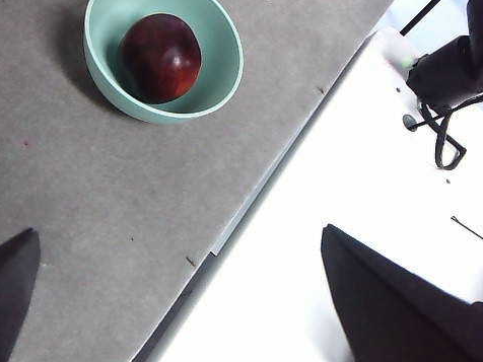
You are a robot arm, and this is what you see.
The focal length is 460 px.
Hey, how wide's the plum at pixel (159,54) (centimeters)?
approximately 5.8 centimeters
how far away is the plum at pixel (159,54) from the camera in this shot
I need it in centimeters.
approximately 31.8 centimeters
